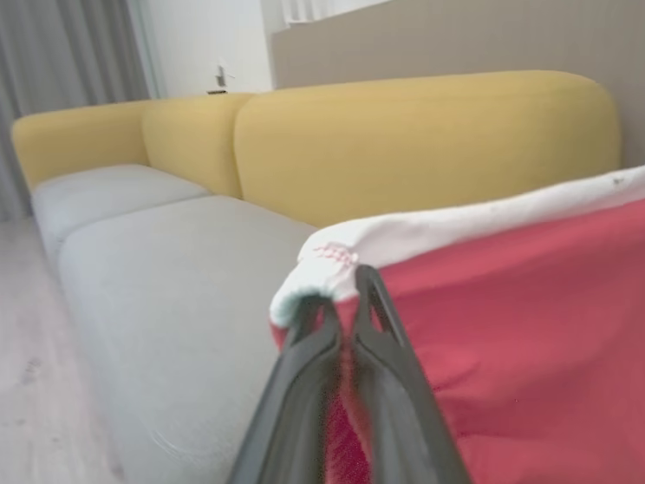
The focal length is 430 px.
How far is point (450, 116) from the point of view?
0.75 meters

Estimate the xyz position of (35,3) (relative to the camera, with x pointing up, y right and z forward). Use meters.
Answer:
(1.569, -1.881, 2.816)

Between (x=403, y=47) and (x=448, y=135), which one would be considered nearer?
(x=448, y=135)

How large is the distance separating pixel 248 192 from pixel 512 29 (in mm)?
977

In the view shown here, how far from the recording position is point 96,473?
2.853 ft

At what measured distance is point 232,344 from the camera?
1.985 feet

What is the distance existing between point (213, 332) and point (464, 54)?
0.87 m

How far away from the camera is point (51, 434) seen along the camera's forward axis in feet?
3.25

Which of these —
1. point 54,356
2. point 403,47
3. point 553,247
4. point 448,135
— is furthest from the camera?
point 54,356

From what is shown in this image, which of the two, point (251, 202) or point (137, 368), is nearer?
point (137, 368)

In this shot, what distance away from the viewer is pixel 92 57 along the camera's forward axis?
121.54 inches

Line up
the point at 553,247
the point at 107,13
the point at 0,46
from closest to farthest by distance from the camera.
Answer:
the point at 553,247, the point at 0,46, the point at 107,13

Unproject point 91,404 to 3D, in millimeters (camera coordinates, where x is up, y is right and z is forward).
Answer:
(-407, -575, 1070)

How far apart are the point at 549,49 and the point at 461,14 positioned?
252 mm

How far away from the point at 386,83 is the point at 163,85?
8.097ft

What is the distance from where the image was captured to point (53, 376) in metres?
1.20

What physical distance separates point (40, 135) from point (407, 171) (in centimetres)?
226.5

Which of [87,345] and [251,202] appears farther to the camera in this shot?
[251,202]

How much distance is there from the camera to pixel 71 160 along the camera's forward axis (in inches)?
94.38

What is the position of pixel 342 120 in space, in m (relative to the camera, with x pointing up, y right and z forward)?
(0.288, 0.051, 1.002)

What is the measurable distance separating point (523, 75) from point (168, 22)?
8.027ft

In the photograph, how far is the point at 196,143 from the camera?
1.77 meters

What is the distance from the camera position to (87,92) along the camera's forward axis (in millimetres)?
3124
